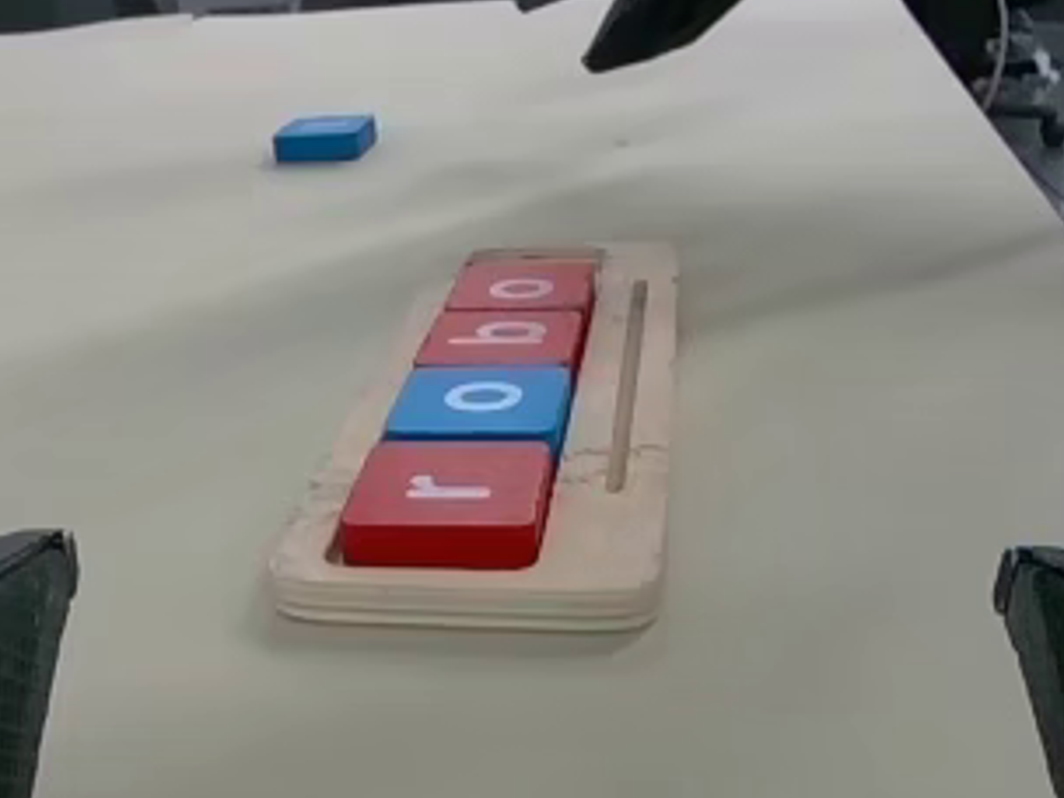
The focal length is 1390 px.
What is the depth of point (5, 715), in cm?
8.7
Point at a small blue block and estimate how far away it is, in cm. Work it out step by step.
Pixel: (316, 138)
Endpoints: (274, 140), (376, 140)
Apparent size = 376 - 274 = 102 px
True size ≈ 3.4 cm
Depth = focal length · true size / apparent size = 1390 · 3.4 / 102 = 46.3 cm
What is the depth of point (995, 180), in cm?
37.1
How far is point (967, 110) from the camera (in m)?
0.444
